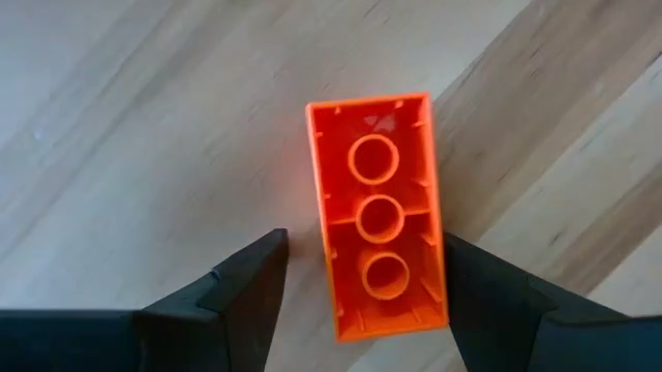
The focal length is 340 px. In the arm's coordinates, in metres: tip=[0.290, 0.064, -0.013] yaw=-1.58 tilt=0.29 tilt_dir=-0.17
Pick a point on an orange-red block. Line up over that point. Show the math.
Orange-red block: pixel (382, 215)
Spot straight below the gripper: (364, 247)
Offset right in the picture ≈ 0.002 m
Offset up in the picture ≈ 0.013 m
Picture right, in the arm's axes = (cos(yaw), sin(yaw)) = (cos(-1.58), sin(-1.58)) = (-0.009, -1.000)
Picture up, in the arm's axes = (-sin(yaw), cos(yaw)) = (1.000, -0.009)
Move = offset right × picture right + offset up × picture up = 0.002 × (-0.009, -1.000) + 0.013 × (1.000, -0.009) = (0.013, -0.002) m
Target = tip + move = (0.290, 0.064) + (0.013, -0.002) = (0.303, 0.062) m
Length of the move = √(0.013² + (-0.002)²) = 0.013 m
Already lined up (within 0.02 m)? 0.013 < 0.02, so yes
